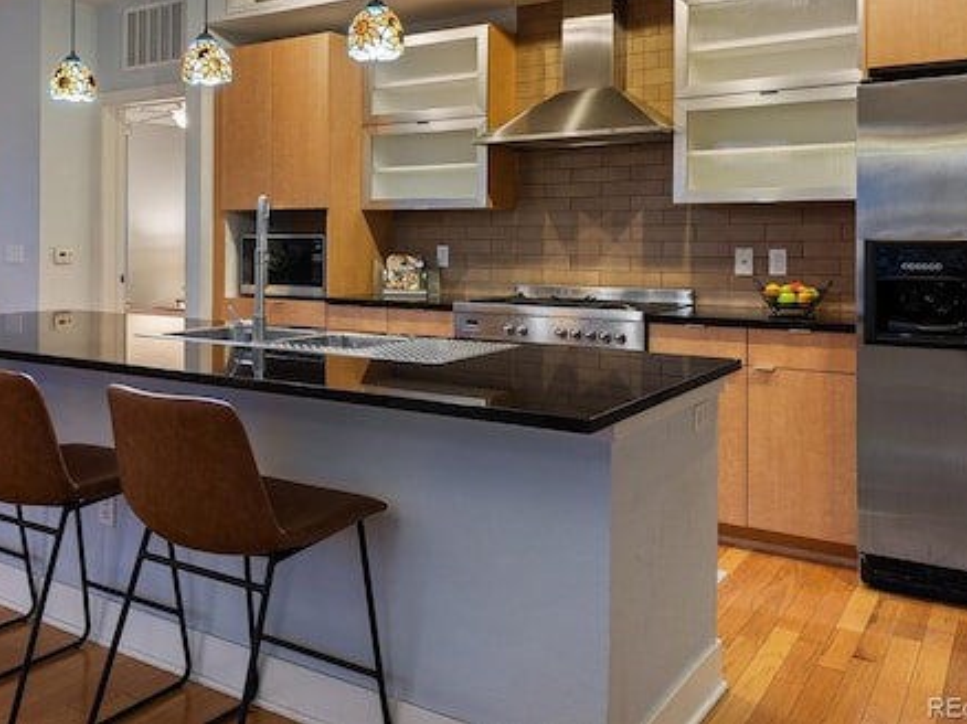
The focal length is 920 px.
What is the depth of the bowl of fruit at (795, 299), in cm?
381.6
